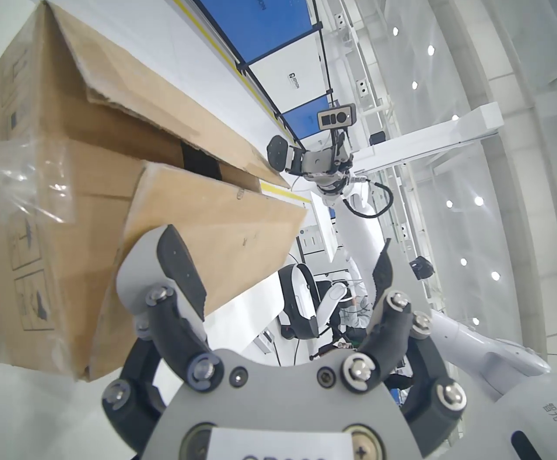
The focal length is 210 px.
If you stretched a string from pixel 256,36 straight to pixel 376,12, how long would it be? About 526.8 centimetres
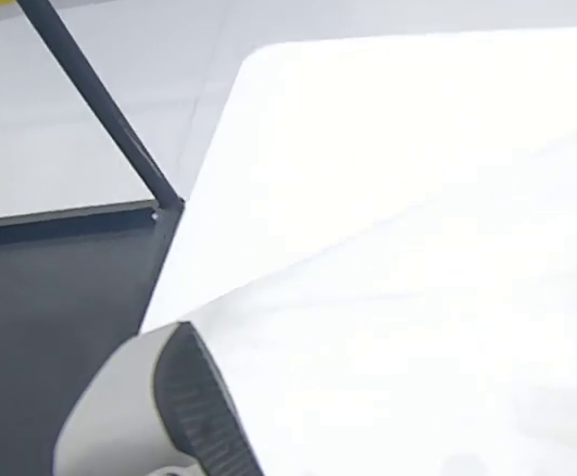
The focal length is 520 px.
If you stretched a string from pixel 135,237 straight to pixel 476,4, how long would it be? About 144.5 centimetres
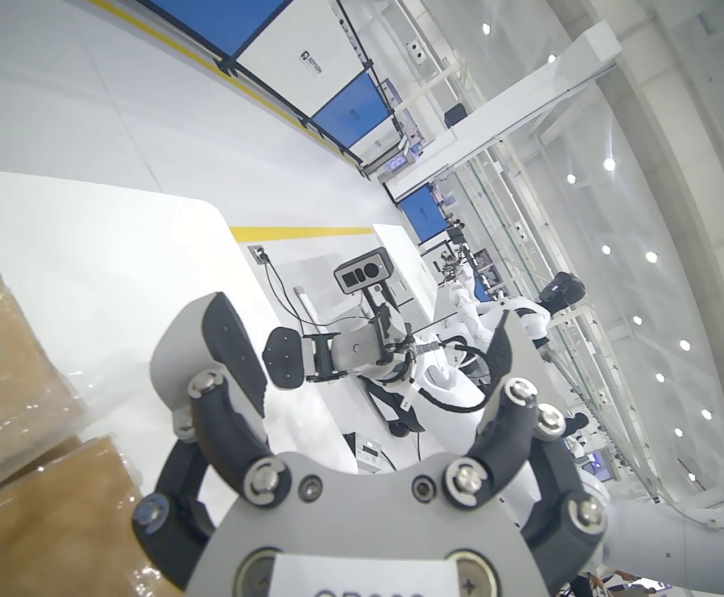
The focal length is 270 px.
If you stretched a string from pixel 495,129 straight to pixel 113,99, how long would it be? About 509.0 centimetres
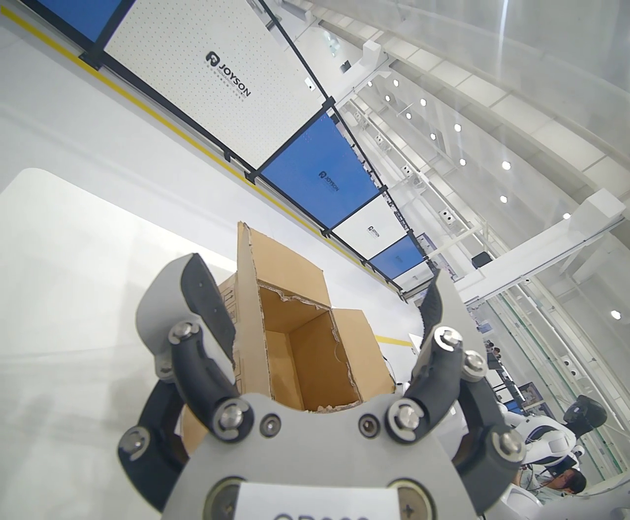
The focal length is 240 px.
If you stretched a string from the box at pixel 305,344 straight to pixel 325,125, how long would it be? About 229.0 centimetres
